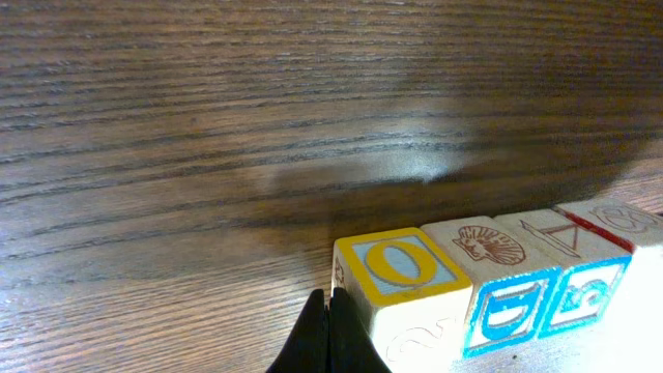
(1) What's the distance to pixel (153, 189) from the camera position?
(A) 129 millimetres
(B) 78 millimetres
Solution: B
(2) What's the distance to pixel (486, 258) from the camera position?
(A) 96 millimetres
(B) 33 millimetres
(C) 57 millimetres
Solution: A
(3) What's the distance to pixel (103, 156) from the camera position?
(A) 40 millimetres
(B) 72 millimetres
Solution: B
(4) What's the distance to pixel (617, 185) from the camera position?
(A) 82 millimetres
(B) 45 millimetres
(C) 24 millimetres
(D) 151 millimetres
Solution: D
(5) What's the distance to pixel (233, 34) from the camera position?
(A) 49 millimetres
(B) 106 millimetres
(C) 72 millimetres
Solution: C
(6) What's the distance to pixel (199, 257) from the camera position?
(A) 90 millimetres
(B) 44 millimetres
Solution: A
